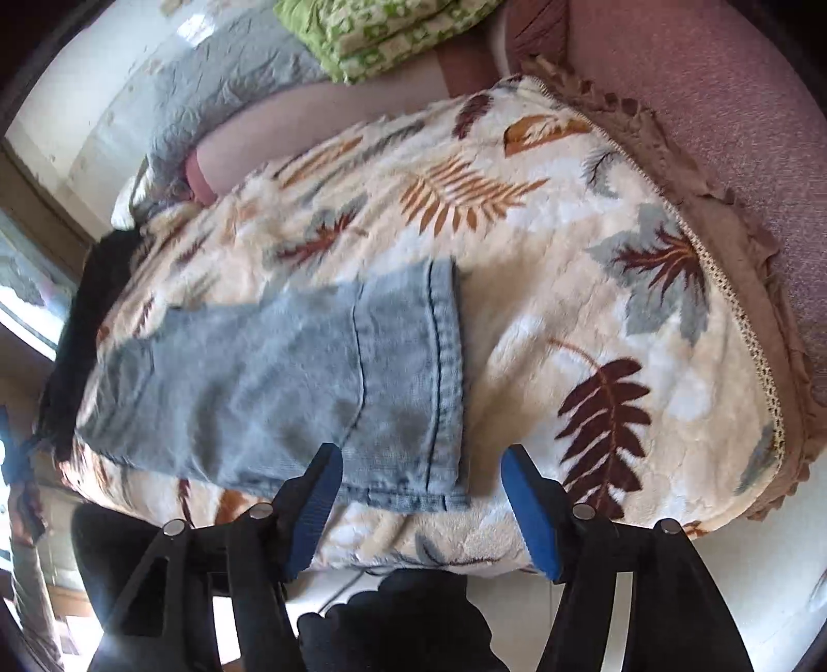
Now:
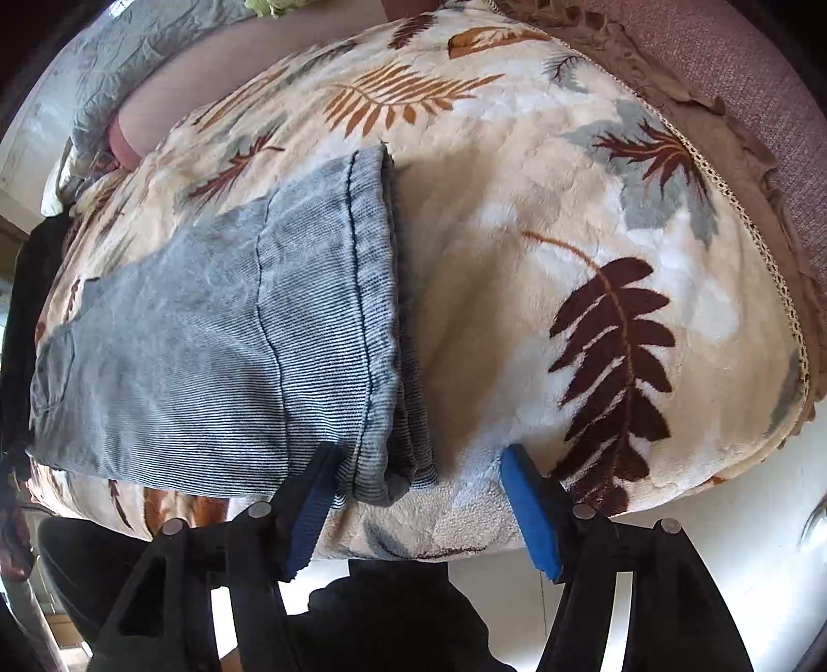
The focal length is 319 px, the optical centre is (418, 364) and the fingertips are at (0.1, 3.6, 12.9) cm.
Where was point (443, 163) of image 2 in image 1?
[496, 272]
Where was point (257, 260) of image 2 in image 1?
[353, 324]
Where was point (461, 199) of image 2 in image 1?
[507, 309]
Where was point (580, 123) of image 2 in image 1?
[605, 234]
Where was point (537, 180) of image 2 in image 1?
[563, 296]
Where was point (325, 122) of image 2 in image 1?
[401, 213]
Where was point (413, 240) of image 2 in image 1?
[473, 336]
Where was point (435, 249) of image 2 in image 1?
[487, 347]
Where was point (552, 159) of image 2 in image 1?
[577, 276]
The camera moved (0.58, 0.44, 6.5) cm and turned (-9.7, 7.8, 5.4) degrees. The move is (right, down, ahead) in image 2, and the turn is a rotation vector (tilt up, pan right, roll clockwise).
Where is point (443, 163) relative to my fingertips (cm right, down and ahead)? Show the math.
Same point in image 1: (496, 272)
Lens distortion: too large to triangulate
Depth by eye: about 15.7 cm
Right of the camera: about 1.4 cm
Down from the camera: about -11.6 cm
From the fingertips = (right, down, depth) - fingertips = (1.4, -11.6, 15.7) - (0.1, 3.6, 12.9) = (1.3, -15.2, 2.8) cm
Would the fingertips close on that exact spot? no
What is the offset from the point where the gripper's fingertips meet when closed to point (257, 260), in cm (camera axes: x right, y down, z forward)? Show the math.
Same point in image 1: (353, 324)
Lens distortion: too large to triangulate
Depth by eye: about 14.2 cm
Right of the camera: about -8.3 cm
Down from the camera: about -5.3 cm
From the fingertips = (right, down, depth) - fingertips = (-8.3, -5.3, 14.2) - (0.1, 3.6, 12.9) = (-8.4, -8.9, 1.3) cm
Would the fingertips close on that exact spot? no
